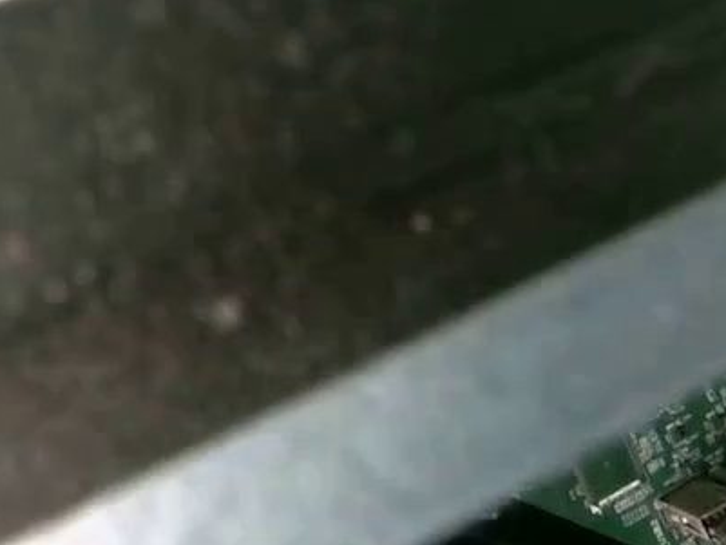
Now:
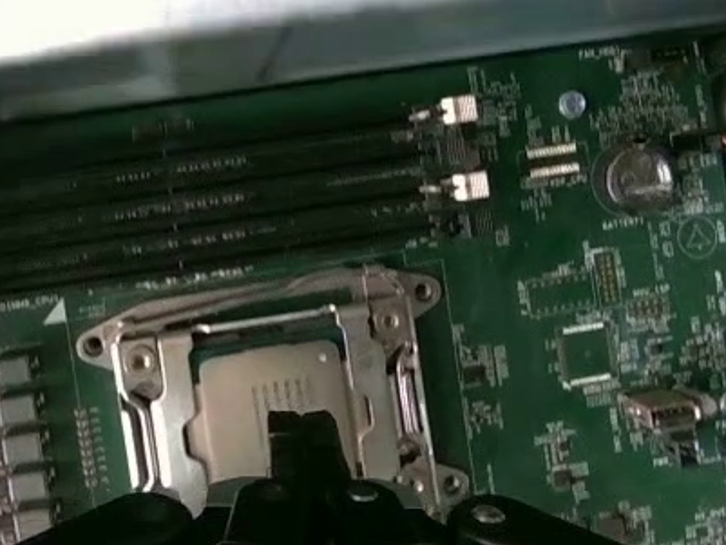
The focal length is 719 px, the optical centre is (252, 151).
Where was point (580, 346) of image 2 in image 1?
[597, 460]
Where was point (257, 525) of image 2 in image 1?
on the gripper
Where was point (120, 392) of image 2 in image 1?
out of view
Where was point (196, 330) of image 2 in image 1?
out of view
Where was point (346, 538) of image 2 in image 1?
out of view
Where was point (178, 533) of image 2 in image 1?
on the gripper
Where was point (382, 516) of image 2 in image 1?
on the gripper
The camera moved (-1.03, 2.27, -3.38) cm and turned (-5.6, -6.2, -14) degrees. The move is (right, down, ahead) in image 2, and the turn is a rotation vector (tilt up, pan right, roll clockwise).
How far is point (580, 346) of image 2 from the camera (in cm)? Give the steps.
In image 1: (597, 460)
Lens distortion: small
Corrected for the turn = (597, 460) rotated by (5.6, 6.2, 14) degrees = (600, 477)
Parallax in y = 477 - 346 = 131 px
Pixels from centre = 477 - 151 = 326 px
Depth = (focal length · move down - pixels from centre · move ahead) / parallax = (719 · 2.27 - 326 · (-3.38)) / 131 = (1632.13 - (-1101.88)) / 131 = 2734.01 / 131 = 20.9 cm
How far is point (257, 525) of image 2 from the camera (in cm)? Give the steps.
In image 1: it moves with the camera, so can't triangulate
Depth by eye ≈ 9.7 cm
